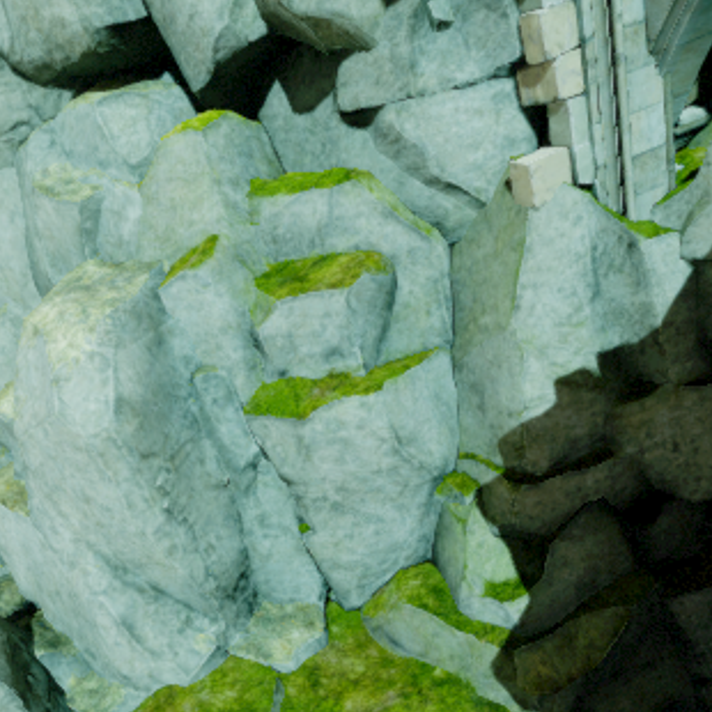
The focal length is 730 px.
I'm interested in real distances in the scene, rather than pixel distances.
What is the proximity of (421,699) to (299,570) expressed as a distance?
2417mm

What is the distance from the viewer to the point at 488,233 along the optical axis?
899cm

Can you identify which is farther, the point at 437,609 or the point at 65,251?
the point at 65,251

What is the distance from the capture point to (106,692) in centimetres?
918

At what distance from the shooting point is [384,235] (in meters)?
9.45

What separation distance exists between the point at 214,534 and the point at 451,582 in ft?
10.3

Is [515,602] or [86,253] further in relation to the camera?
[86,253]

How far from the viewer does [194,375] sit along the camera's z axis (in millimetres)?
9408

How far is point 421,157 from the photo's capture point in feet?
29.5

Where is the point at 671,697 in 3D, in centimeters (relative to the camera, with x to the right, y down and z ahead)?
(390, 429, 920)

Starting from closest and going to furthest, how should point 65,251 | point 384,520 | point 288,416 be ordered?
point 288,416
point 384,520
point 65,251

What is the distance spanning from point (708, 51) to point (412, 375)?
4377 mm

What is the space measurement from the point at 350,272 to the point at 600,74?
123 inches

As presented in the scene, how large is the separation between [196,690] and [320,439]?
3681 mm

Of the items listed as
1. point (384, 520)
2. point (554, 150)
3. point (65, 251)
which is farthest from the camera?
point (65, 251)

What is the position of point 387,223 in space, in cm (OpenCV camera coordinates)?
(31, -153, 940)

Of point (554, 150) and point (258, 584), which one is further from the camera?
point (258, 584)

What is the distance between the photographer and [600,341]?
29.2ft

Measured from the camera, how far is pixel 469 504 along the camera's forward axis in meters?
9.22

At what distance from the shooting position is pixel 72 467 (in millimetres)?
8240

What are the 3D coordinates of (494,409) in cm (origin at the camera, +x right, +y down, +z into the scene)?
(160, 70, 903)

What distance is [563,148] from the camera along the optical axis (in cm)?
830

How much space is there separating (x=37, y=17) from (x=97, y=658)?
8.33 metres
